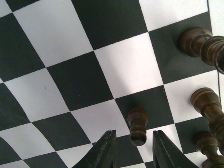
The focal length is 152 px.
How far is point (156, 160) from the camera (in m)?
0.082
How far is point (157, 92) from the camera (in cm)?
11.0
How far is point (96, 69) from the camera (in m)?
0.104
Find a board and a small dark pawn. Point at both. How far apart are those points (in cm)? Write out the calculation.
Board: at (70, 80), depth ≈ 10.9 cm
Small dark pawn: at (137, 121), depth ≈ 10.7 cm
Gap in the image plane ≈ 5.7 cm
Depth gap = 10.9 - 10.7 = 0.2 cm
Straight-line distance = √(gap in the image plane² + depth gap²) = √(5.7² + 0.2²) = 5.7 cm
